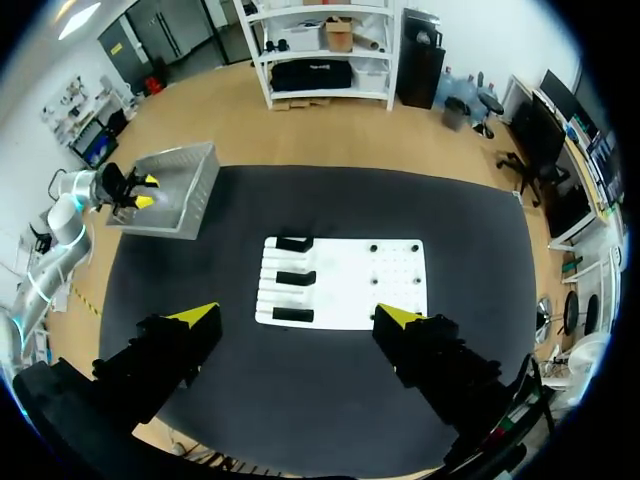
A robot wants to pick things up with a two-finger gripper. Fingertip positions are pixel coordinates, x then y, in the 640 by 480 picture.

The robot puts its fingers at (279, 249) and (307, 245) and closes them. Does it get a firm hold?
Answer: No

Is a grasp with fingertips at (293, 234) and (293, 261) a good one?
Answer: Yes

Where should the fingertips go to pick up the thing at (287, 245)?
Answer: [[295, 258], [297, 237]]

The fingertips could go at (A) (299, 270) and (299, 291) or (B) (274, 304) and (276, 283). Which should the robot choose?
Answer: A

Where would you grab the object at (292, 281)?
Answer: [[296, 292], [298, 269]]

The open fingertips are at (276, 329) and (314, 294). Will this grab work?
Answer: No

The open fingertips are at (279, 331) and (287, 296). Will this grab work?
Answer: Yes

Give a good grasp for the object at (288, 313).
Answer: [[294, 326], [296, 303]]

